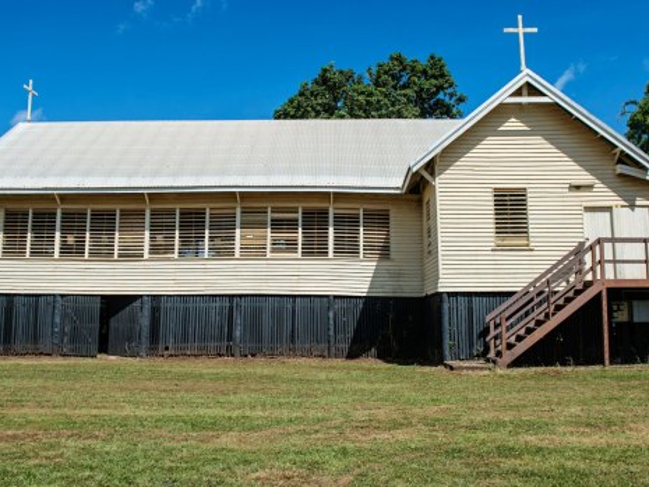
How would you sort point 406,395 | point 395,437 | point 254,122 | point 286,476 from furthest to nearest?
point 254,122
point 406,395
point 395,437
point 286,476

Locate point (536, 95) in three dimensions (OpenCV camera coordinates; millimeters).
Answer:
(5499, -3836, 17970)

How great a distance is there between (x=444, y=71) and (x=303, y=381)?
33.7 meters

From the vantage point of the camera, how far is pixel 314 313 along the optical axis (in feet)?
66.2

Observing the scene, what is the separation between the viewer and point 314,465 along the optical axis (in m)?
7.07

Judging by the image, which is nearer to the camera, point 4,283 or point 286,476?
point 286,476

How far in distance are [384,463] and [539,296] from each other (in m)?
11.1

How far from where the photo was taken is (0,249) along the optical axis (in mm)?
20986

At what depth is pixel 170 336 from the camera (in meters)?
20.3

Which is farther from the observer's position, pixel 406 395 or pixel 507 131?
pixel 507 131

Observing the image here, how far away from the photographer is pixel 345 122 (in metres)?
26.2

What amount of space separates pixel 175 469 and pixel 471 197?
1288 centimetres

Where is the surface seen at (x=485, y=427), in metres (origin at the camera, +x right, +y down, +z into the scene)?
(2.12, 2.43, 9.16)

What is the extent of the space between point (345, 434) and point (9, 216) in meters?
16.3

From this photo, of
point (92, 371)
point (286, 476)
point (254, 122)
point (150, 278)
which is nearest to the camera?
point (286, 476)

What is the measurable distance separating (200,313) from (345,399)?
374 inches

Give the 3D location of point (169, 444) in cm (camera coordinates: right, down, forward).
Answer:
(-180, 234, 805)

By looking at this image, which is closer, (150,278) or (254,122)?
(150,278)

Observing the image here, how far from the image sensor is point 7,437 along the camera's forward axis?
8449 mm

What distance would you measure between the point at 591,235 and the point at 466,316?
3.91m

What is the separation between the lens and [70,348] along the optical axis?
20586 millimetres

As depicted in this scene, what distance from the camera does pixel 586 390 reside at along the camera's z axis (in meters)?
12.6

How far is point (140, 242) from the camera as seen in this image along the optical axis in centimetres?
2090
